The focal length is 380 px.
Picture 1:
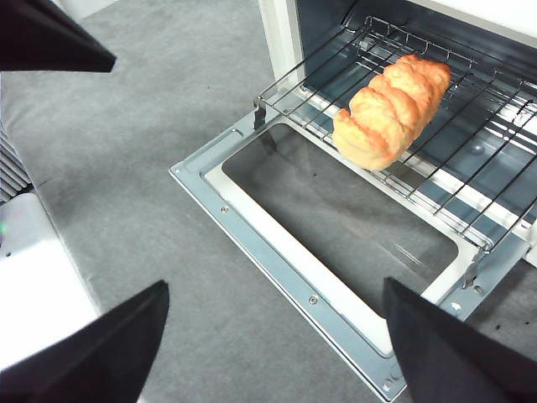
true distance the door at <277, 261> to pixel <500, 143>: 24.3 cm
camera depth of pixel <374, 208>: 37.6 cm
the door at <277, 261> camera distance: 32.1 cm
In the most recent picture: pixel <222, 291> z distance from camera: 35.5 cm
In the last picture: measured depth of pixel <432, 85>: 29.6 cm
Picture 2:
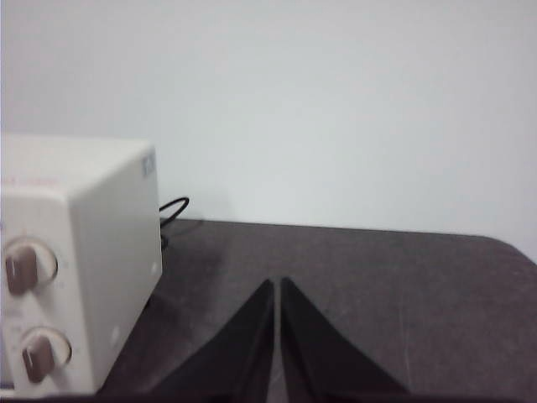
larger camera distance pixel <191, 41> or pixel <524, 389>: pixel <191, 41>
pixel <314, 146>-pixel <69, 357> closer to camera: pixel <69, 357>
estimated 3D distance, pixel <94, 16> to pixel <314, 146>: 43.4 cm
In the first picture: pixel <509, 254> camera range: 29.5 cm
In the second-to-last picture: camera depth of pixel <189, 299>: 35.6 cm
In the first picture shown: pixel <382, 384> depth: 26.5 cm
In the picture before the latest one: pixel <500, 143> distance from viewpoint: 36.4 cm
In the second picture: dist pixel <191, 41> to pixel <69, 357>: 52.9 cm
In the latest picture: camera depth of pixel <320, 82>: 66.3 cm
